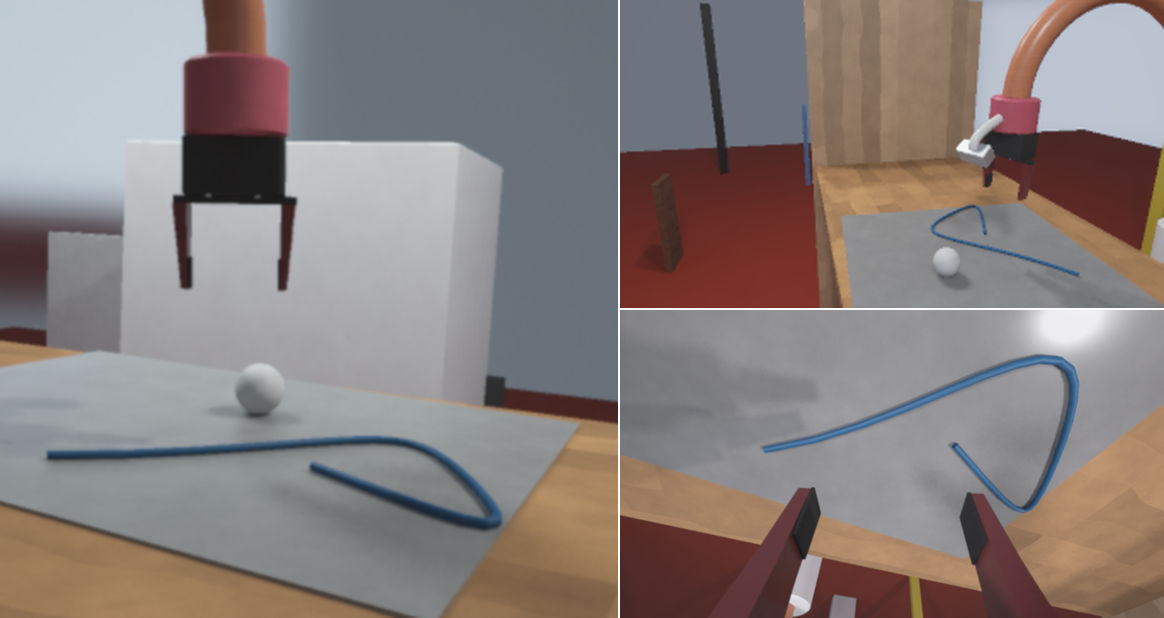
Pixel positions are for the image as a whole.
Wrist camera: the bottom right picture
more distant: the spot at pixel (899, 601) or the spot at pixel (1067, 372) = spot at pixel (899, 601)
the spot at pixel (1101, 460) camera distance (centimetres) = 24
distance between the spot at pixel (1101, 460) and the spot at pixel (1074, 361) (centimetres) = 12
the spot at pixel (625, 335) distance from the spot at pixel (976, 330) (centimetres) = 24
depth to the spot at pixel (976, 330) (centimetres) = 16
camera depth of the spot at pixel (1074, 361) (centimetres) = 18
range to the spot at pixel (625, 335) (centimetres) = 16
